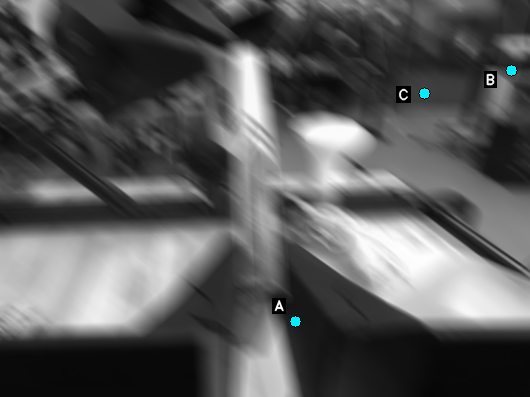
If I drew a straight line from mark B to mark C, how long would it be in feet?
4.7 ft
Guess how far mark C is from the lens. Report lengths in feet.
15.5 ft
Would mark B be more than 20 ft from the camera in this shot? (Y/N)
N
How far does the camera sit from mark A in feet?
0.3 ft
